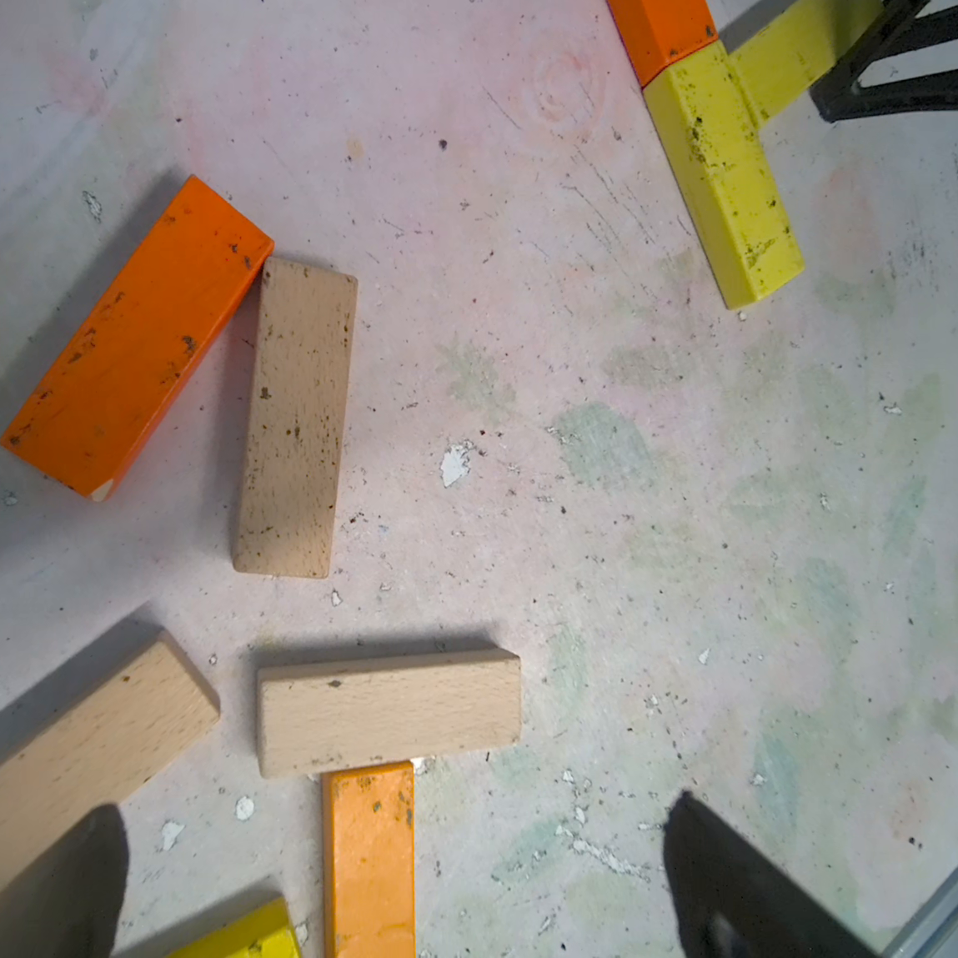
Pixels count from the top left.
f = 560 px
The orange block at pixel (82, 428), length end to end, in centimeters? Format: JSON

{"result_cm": 8.6}

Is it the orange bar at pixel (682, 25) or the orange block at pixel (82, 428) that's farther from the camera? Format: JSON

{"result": "orange bar"}

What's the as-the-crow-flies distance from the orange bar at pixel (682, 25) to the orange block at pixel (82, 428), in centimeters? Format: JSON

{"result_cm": 24.3}

